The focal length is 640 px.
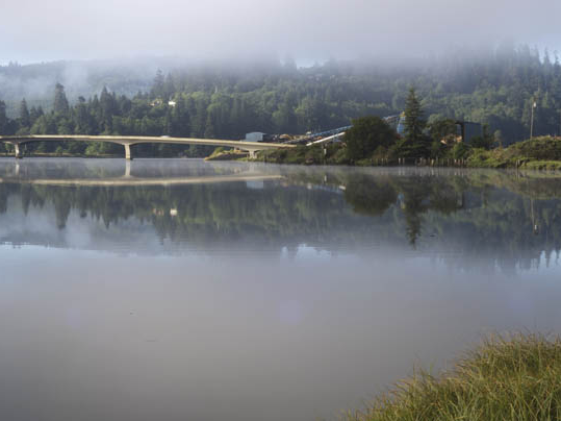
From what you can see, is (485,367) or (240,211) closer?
(485,367)

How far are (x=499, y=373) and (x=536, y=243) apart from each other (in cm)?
961

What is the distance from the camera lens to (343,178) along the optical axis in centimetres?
4428

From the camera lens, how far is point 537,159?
236 feet

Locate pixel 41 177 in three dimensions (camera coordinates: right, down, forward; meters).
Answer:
(-16.52, -2.26, 44.68)

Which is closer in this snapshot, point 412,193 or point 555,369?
point 555,369

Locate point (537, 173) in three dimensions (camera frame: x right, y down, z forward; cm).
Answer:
(2176, -313, 5372)

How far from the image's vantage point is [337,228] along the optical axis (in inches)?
625

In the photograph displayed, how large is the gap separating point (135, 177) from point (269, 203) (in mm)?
24638

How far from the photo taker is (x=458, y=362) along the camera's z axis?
19.3 ft

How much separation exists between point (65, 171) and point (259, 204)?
41.2 m

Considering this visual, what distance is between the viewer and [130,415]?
493cm

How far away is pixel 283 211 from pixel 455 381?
15.9 metres

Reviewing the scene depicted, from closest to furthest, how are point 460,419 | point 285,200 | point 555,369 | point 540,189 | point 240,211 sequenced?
point 460,419, point 555,369, point 240,211, point 285,200, point 540,189

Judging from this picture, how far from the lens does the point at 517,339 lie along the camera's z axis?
6251 millimetres

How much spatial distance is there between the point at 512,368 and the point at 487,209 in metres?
16.4

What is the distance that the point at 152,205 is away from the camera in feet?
72.5

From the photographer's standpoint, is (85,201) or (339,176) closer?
(85,201)

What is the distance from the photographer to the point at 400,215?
19196 millimetres

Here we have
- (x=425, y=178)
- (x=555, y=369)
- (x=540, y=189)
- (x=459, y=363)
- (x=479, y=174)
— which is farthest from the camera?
(x=479, y=174)

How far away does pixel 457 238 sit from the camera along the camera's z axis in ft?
46.9

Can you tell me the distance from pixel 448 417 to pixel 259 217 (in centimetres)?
1487

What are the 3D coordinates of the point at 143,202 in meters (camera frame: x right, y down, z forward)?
(-4.98, -0.28, 23.40)
